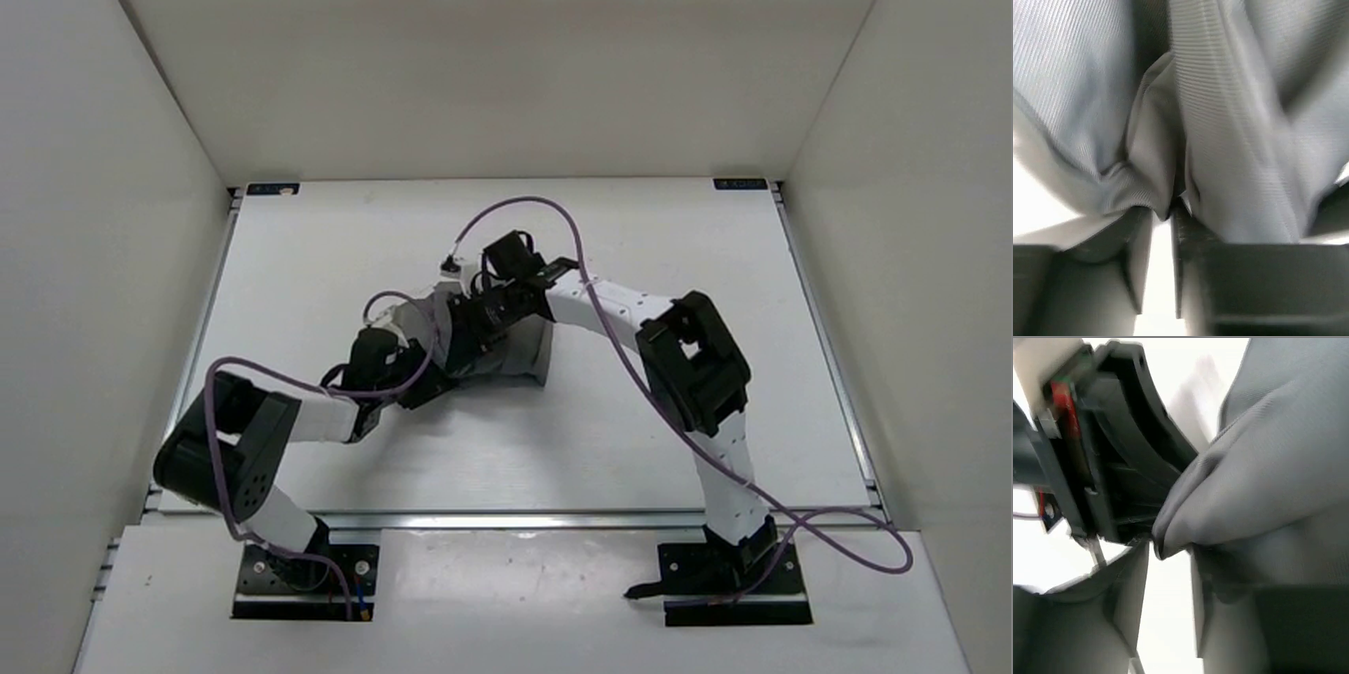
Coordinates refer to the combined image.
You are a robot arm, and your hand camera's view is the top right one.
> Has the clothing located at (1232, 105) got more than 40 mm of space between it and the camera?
yes
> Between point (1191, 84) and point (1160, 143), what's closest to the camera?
point (1191, 84)
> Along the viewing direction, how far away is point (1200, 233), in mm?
roughly 92 mm
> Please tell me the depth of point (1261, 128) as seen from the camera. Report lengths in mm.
roughly 93 mm
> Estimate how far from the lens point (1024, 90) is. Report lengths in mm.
roughly 94 mm
